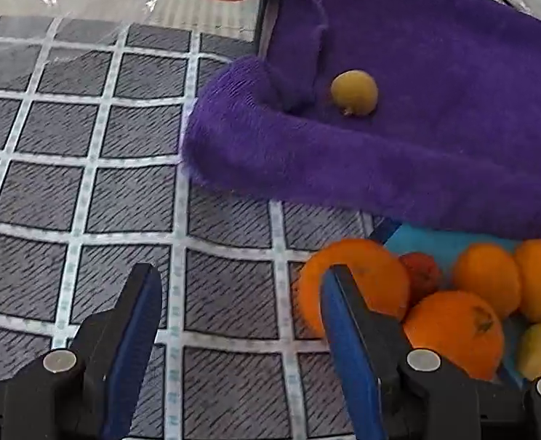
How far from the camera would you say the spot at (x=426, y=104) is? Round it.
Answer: 0.25 meters
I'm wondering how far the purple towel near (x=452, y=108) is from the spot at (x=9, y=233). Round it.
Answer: 0.25 meters
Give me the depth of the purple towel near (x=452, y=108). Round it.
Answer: 0.26 meters
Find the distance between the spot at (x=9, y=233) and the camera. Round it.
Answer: 0.16 meters
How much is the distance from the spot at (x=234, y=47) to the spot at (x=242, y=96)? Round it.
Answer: 0.09 meters
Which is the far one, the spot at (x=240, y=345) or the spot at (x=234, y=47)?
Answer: The spot at (x=234, y=47)
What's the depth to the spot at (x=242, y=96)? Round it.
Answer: 0.18 meters
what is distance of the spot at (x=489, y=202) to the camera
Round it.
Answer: 0.19 meters
